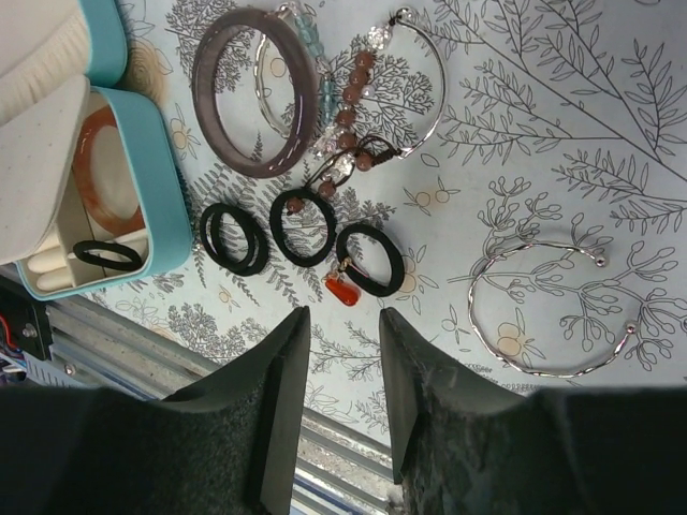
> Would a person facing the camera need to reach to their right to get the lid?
Yes
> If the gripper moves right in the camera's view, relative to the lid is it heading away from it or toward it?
Away from it
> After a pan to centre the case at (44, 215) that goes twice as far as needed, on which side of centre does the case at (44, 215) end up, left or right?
Right
